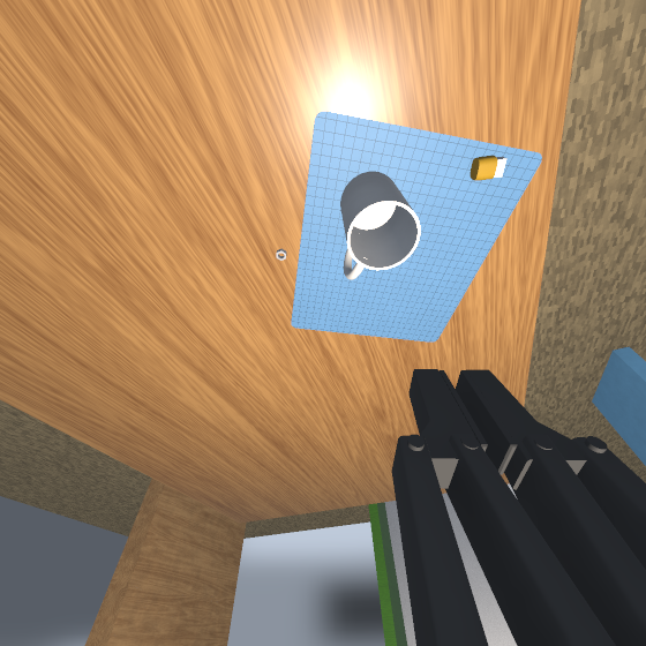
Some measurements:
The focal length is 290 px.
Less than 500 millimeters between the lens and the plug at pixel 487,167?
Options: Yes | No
Yes
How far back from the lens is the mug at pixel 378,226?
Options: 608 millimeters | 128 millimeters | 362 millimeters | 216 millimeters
362 millimeters
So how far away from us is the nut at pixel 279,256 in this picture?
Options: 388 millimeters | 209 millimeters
388 millimeters
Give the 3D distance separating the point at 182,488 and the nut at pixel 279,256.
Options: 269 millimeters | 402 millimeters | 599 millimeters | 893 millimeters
893 millimeters
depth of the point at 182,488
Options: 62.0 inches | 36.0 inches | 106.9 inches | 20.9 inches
36.0 inches
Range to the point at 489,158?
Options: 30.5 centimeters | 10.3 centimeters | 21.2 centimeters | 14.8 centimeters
30.5 centimeters
